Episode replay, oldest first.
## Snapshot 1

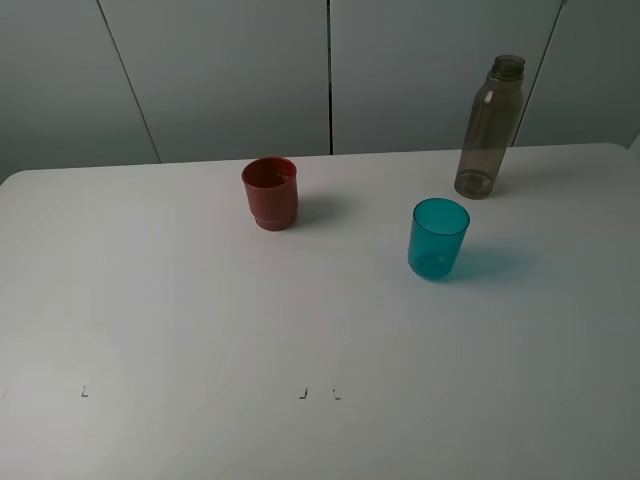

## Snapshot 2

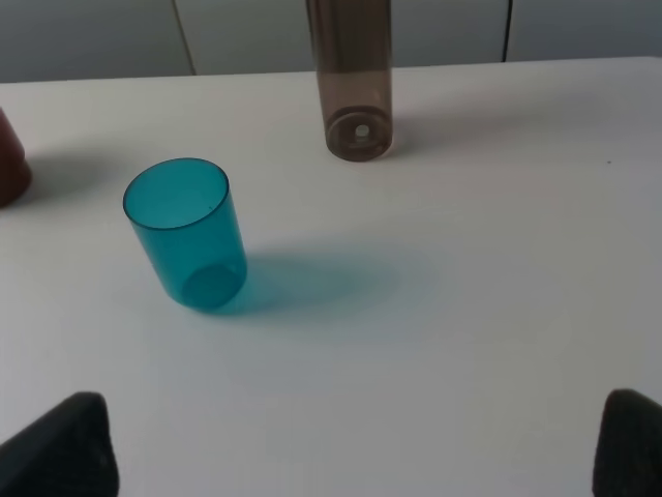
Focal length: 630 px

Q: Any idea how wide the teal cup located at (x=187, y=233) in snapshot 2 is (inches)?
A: 2.4
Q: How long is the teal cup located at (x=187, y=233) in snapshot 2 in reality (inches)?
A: 4.2
